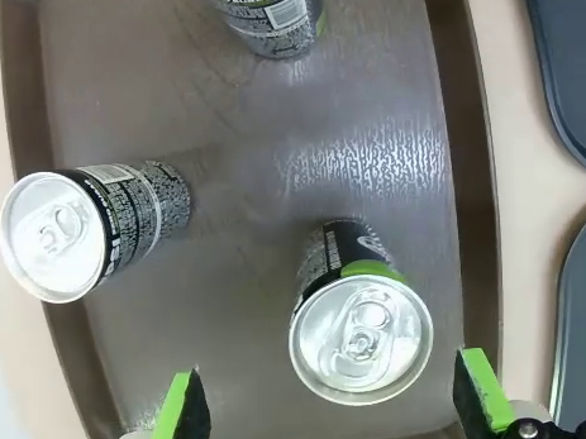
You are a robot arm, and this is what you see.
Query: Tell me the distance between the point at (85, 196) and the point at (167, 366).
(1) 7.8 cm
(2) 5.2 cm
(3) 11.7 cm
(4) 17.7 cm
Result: 4
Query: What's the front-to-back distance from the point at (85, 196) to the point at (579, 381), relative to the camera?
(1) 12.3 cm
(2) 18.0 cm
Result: 1
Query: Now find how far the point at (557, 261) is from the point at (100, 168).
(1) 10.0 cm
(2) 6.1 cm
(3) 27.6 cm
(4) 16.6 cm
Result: 3
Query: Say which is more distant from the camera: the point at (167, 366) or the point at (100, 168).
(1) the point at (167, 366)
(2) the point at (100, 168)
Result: 1
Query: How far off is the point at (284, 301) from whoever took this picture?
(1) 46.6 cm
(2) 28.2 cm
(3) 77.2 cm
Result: 2
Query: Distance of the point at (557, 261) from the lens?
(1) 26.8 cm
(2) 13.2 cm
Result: 1
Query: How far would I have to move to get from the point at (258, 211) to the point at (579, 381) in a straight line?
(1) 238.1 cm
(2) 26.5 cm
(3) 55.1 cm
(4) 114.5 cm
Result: 2
